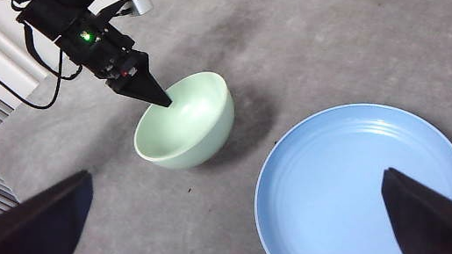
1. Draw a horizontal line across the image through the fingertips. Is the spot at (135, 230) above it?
no
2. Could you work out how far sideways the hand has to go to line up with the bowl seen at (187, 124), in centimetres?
6.7 cm left
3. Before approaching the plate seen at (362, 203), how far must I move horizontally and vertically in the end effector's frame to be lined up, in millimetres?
121 mm right and 173 mm down
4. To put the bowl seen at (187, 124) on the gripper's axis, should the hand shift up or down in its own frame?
down
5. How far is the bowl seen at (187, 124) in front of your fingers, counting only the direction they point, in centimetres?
37.5 cm
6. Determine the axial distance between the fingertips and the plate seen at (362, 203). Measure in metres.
0.213 m
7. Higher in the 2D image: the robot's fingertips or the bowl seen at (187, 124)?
the bowl seen at (187, 124)
